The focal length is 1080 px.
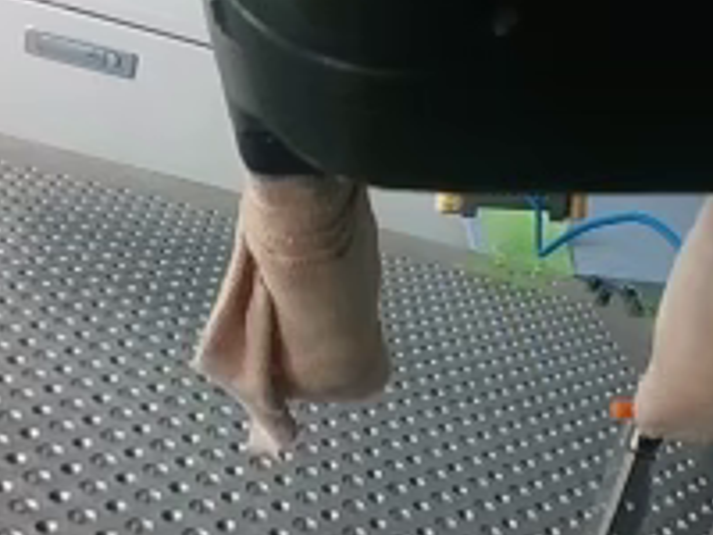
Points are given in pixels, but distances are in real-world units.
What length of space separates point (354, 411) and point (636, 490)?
35.2 centimetres

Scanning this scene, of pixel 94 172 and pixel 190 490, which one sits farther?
pixel 94 172

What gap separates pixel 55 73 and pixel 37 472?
0.893 metres

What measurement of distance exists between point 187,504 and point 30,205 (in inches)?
13.00

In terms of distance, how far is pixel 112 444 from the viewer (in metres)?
0.451

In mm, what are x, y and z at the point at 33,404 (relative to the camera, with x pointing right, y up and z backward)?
(-133, -57, -464)

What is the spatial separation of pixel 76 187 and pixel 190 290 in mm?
169

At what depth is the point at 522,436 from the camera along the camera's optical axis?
1.812 feet

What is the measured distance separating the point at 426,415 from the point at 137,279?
18.7 cm

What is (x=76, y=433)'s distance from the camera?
452 millimetres

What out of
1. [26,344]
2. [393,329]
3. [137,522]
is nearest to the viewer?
[137,522]

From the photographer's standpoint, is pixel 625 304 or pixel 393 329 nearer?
pixel 393 329

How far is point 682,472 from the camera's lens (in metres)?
0.560

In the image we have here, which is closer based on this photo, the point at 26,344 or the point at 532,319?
the point at 26,344

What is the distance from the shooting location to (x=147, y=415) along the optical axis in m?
0.479

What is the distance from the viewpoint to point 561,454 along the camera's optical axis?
54.7cm

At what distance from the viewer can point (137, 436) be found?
0.460 metres

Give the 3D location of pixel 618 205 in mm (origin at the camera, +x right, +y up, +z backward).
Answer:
(243, 58, -990)

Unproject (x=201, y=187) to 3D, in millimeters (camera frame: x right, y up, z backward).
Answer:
(-116, 60, -834)

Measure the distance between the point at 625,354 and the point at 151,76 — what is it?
2.381ft

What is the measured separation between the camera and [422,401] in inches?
22.20

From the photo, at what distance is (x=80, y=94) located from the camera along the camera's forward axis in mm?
1244

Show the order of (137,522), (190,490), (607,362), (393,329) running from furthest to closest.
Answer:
1. (607,362)
2. (393,329)
3. (190,490)
4. (137,522)
